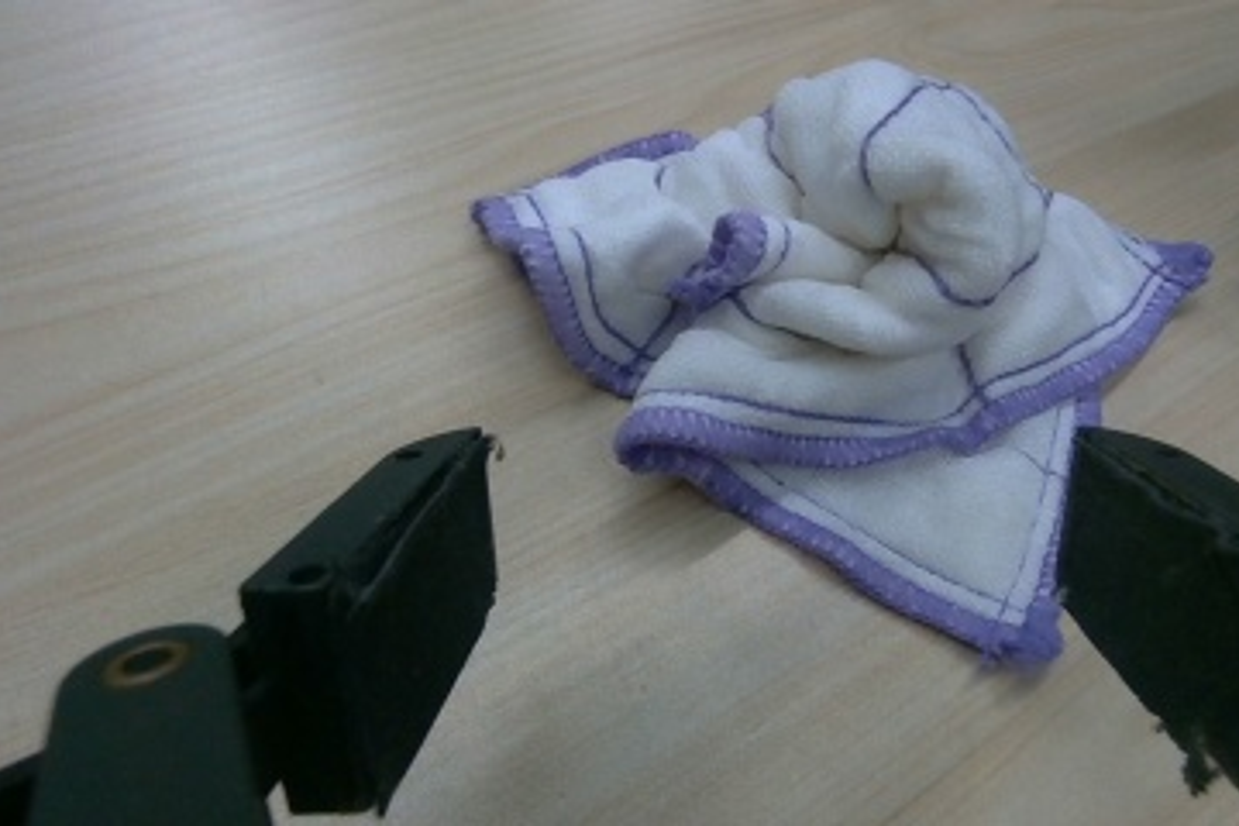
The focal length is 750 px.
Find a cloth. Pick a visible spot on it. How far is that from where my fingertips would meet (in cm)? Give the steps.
Where the fingertips would meet: at (787, 455), depth: about 11.2 cm
Cloth: at (851, 328), depth: about 14.0 cm
Ahead = object depth - fingertip depth = 14.0 - 11.2 = 2.8 cm
Right of the fingertips: about 1.5 cm
Down from the fingertips: about -2.2 cm
Total distance = sqrt(ahead^2 + right^2 + down^2) = sqrt(2.8^2 + 1.5^2 + (-2.2)^2) = 3.9 cm
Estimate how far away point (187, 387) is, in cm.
14.4
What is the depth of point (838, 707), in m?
0.123
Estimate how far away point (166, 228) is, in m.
0.168
